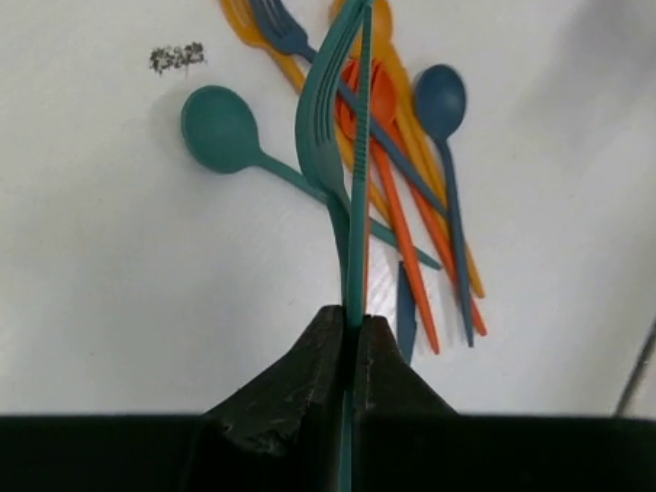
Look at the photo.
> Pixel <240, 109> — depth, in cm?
29.4 centimeters
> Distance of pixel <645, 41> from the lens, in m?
0.481 meters
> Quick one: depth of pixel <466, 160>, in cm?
37.4 centimeters
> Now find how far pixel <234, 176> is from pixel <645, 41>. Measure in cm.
40.0 centimeters
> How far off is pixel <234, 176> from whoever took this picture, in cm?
30.2 centimeters
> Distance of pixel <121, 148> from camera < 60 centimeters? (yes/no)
Yes
